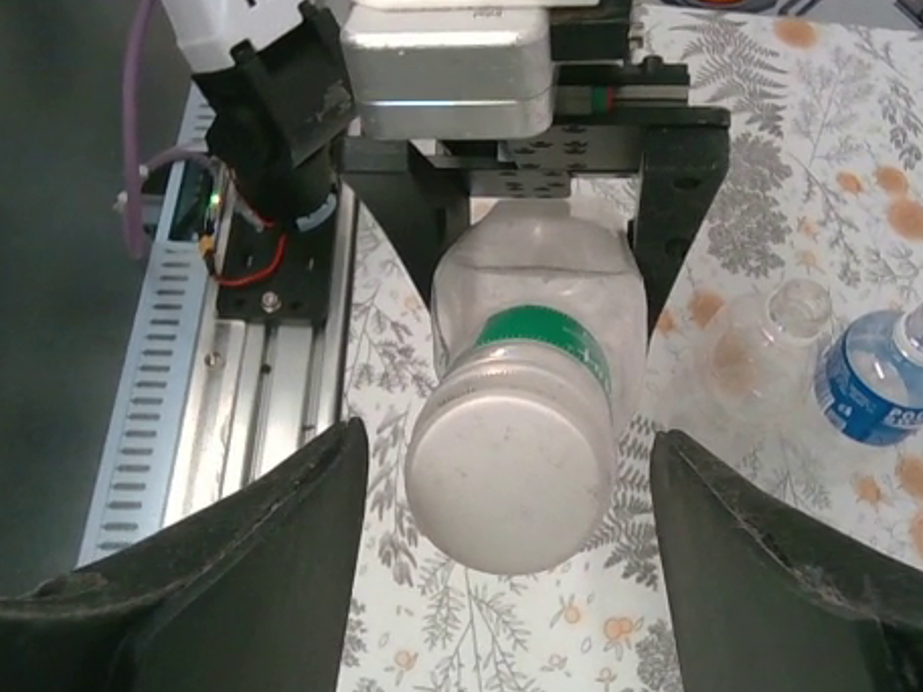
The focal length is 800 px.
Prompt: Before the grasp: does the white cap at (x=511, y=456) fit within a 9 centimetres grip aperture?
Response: yes

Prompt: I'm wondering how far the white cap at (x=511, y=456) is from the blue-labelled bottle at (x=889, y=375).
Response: Roughly 32.4 centimetres in a straight line.

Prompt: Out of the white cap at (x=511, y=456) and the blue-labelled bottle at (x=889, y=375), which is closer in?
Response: The white cap sits closer.

